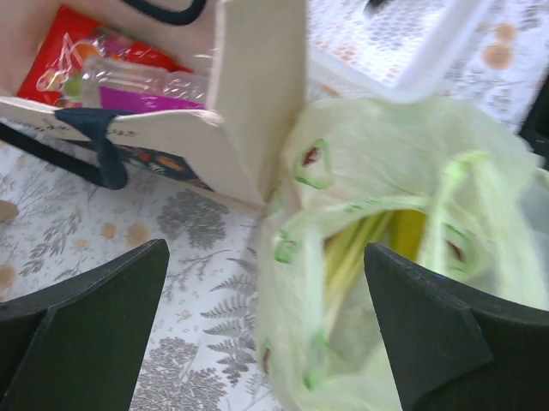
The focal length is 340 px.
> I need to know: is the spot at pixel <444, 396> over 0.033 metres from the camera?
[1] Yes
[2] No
[1]
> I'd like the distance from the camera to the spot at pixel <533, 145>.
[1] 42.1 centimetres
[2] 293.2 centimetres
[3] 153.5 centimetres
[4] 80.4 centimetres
[1]
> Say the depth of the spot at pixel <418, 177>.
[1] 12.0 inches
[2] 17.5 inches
[1]
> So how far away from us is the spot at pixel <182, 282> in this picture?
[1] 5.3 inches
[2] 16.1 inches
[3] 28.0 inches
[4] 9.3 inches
[2]
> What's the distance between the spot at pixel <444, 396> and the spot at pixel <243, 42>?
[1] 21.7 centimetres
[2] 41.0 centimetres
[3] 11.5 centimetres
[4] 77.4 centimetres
[1]
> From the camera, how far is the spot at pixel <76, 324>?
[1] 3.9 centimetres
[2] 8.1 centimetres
[2]
